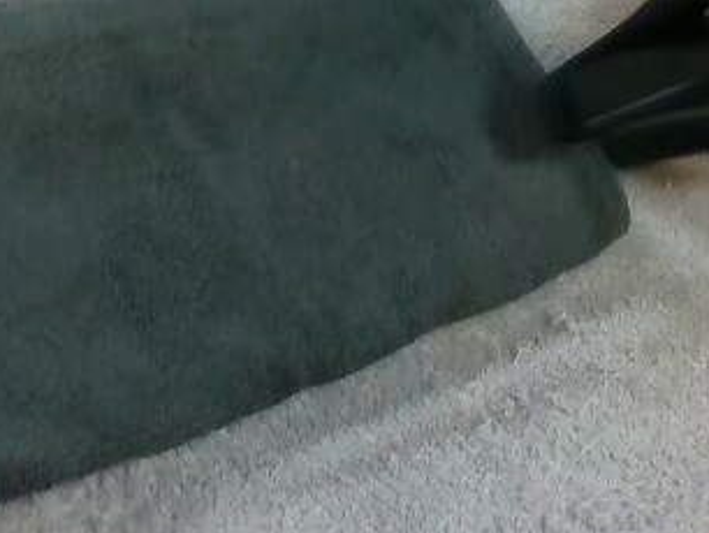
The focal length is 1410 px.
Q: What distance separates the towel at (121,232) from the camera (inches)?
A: 14.1 inches
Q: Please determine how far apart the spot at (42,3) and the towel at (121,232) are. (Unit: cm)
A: 6.5 centimeters
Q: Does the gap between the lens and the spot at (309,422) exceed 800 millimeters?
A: No
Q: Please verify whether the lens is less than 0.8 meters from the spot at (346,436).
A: Yes
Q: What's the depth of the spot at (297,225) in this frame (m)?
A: 0.386 meters
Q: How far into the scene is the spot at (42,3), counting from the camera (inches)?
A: 14.6 inches
